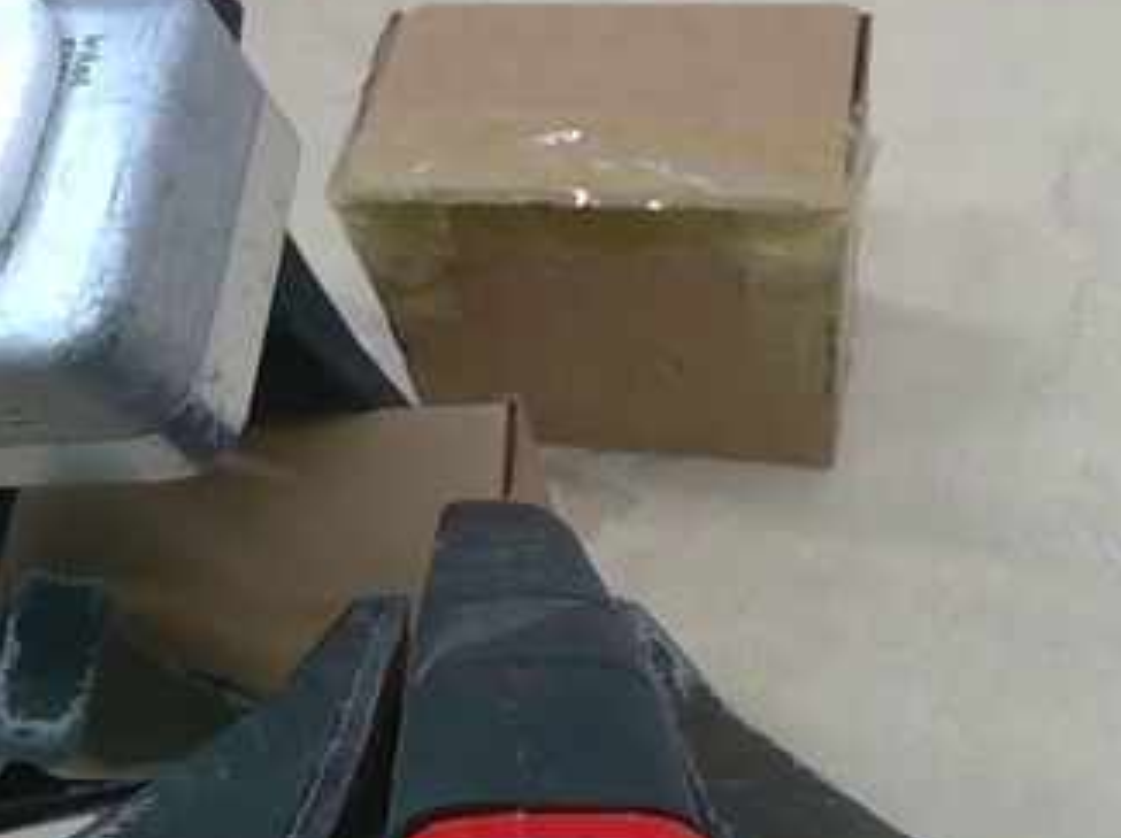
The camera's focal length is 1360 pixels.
Operator: Could you tell me whether the bigger taped box at x=594, y=198 would fit into a gap 20 centimetres wide? Format: JSON
Robot: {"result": true}
Operator: What depth would a depth sensor at the camera report for the bigger taped box at x=594, y=198? Use centimeters. Format: JSON
Robot: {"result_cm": 28.2}
